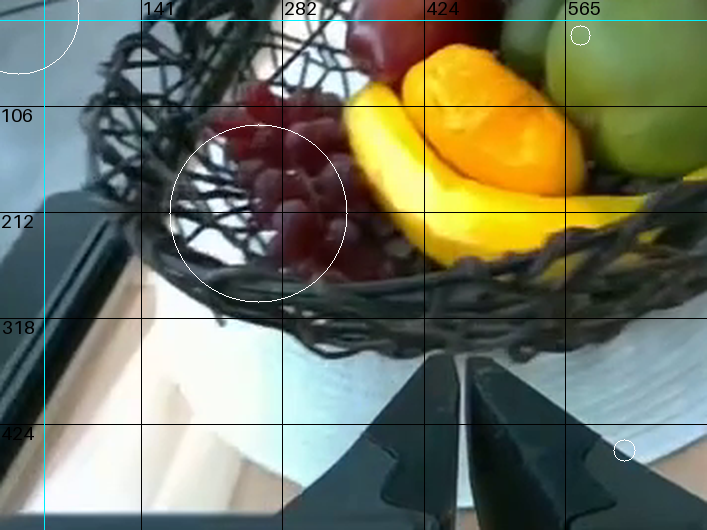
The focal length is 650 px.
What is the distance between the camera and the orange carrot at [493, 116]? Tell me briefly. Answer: 9.9 inches from the camera.
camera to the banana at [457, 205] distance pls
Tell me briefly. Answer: Its depth is about 9.5 inches.
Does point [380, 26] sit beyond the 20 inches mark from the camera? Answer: No.
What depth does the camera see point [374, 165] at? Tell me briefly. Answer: It's about 10.8 inches away.
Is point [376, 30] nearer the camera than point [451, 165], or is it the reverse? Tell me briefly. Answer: Should be point [451, 165].
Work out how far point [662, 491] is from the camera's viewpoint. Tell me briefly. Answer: It's 2.4 inches away.
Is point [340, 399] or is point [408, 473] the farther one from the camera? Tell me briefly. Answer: Probably point [340, 399].
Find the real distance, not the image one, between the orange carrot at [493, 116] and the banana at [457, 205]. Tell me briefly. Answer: It comes to 1.6 inches.
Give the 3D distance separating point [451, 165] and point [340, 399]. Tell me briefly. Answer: Looks like 4.2 inches.
